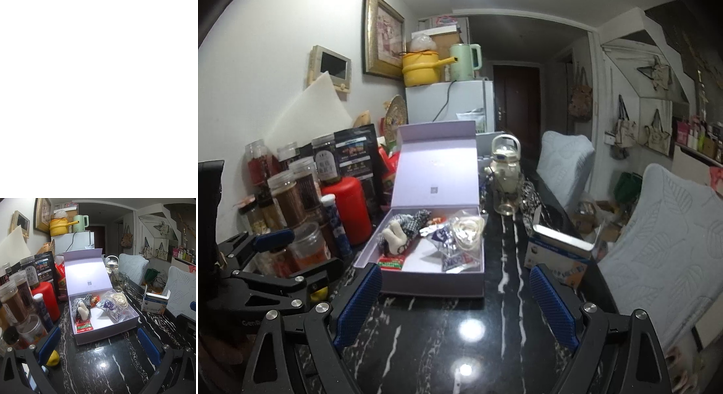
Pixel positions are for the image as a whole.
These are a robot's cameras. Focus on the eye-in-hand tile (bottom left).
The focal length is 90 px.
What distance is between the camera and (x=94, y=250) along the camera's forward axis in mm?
488

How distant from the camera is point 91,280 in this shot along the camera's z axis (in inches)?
18.07

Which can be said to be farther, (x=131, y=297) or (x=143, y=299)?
(x=131, y=297)

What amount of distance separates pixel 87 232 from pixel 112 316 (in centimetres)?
101.1

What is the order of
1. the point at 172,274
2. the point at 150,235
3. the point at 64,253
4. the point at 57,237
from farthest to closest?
the point at 150,235 > the point at 57,237 > the point at 172,274 > the point at 64,253

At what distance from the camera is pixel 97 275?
0.474 metres

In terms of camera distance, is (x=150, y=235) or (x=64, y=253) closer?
(x=64, y=253)

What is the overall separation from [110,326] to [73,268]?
35.3 cm

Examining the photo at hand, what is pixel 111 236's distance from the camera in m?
3.088

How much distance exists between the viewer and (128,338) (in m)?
0.278

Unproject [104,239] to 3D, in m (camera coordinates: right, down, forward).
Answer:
(0.276, -2.442, 3.425)

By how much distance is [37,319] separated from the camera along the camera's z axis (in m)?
0.209

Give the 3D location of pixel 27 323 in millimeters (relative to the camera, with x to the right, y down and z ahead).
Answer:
(-187, 71, 183)

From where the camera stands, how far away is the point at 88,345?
0.259 metres

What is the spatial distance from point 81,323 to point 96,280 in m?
0.232

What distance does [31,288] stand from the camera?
26.2 cm

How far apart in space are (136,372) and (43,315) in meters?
0.336
